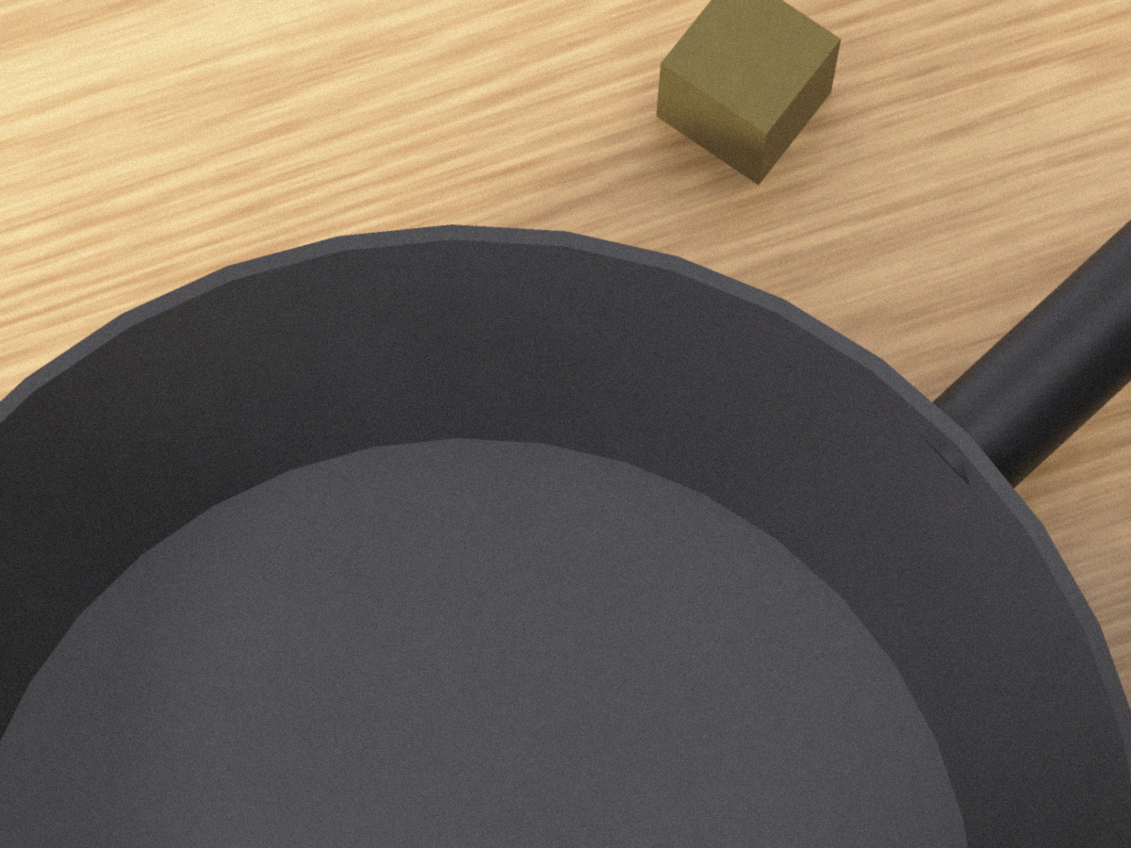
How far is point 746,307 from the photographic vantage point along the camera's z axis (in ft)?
2.277

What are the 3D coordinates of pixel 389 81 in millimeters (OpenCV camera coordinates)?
(-35, -68, 756)

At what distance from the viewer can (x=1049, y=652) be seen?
0.681 m

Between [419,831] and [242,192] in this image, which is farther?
[242,192]

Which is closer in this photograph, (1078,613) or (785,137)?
(1078,613)

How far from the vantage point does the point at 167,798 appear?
70.3cm

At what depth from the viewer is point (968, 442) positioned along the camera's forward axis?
2.246 ft

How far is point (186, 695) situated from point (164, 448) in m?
0.046

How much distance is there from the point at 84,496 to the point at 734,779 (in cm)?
13.1

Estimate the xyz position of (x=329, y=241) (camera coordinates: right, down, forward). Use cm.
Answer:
(-4.3, -3.3, 69.6)

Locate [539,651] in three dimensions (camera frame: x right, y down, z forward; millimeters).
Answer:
(-5, 42, 713)

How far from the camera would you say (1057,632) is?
0.678 m

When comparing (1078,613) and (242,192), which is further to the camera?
(242,192)

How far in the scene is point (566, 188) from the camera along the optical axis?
29.48 inches

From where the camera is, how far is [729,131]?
0.737 metres

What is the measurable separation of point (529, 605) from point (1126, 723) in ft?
0.384

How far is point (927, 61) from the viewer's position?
29.88 inches

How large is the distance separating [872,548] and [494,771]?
0.081 meters

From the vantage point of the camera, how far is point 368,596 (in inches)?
28.20

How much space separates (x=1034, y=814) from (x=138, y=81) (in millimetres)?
229

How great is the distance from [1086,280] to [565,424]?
0.338 feet
